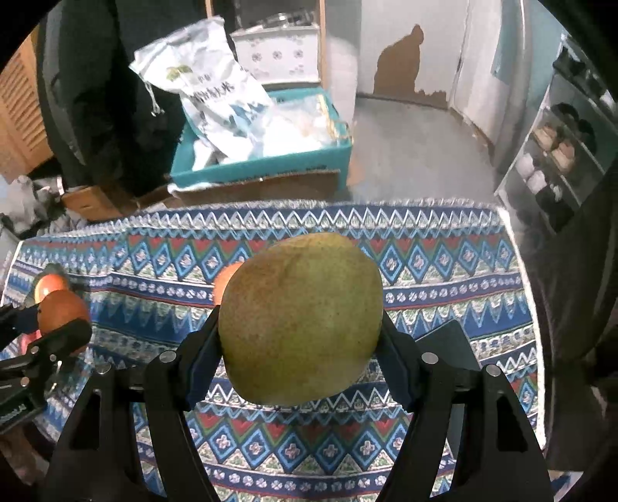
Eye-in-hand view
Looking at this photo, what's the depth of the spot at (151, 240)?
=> 11.1 inches
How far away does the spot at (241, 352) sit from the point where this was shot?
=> 3.1 inches
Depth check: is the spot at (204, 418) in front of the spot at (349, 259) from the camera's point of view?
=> Nope
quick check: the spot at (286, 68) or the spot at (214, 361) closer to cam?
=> The spot at (214, 361)
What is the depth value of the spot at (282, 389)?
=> 3.1 inches
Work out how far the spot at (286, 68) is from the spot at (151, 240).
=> 21.1 inches
